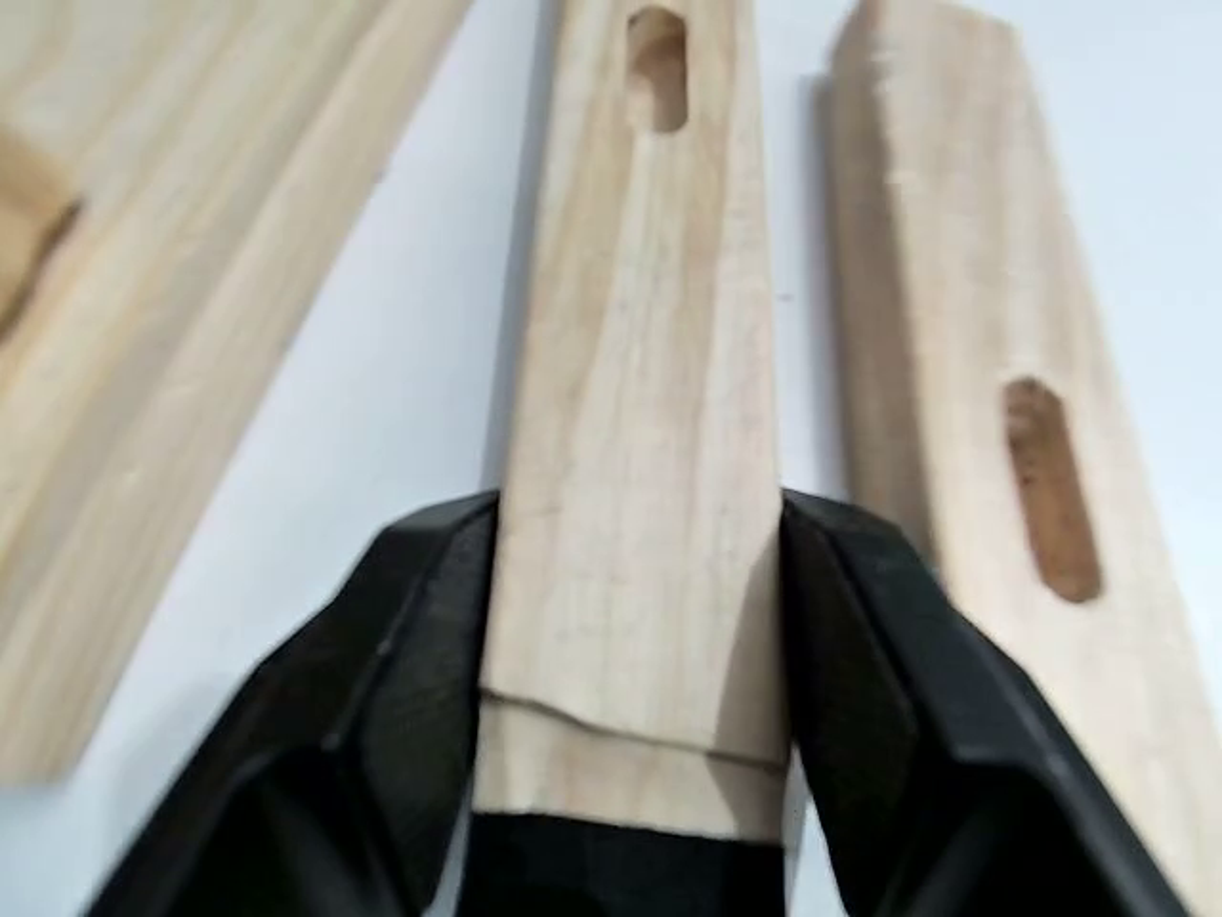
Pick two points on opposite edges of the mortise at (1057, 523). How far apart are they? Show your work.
Actual span: about 4.0 cm
Edges: (1024, 378), (1076, 603)
Span in the image = sqrt((1076 - 1024)^2 + (603 - 378)^2) = 231 px
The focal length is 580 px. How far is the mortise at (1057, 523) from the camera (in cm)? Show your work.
Depth = focal length * actual span / span in the image = 580 * 4.0 / 231 = 10.0 cm
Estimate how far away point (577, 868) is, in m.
0.069
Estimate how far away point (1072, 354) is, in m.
0.108
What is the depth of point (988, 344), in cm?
10.6
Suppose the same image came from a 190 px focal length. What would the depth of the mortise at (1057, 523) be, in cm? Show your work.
Depth = focal length * actual span / span in the image = 190 * 4.0 / 231 = 3.3 cm
